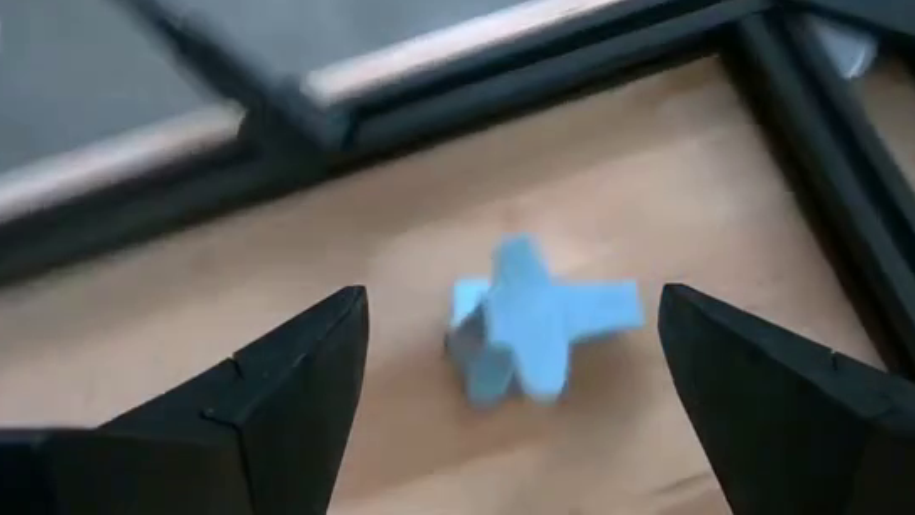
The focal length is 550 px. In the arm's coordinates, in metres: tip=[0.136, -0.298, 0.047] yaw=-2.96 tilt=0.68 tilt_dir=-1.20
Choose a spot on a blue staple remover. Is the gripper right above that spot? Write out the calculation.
Blue staple remover: at (532, 329)
Going straight down, the gripper lands at: (529, 313)
Error right in the picture: about 0.000 m
Error up in the picture: about -0.003 m
Picture right, in the arm's axes = (cos(yaw), sin(yaw)) = (cos(-2.96), sin(-2.96)) = (-0.984, -0.181)
Picture up, in the arm's axes = (-sin(yaw), cos(yaw)) = (0.181, -0.984)
Move = error right * picture right + error up * picture up = 0.000 * (-0.984, -0.181) + (-0.003) * (0.181, -0.984) = (-0.001, 0.003) m
Target = tip + move = (0.136, -0.298) + (-0.001, 0.003) = (0.135, -0.295) m
Length of the move = sqrt((-0.001)^2 + 0.003^2) = 0.003 m
Lined up (within 0.02 m)? 0.003 < 0.02, so yes
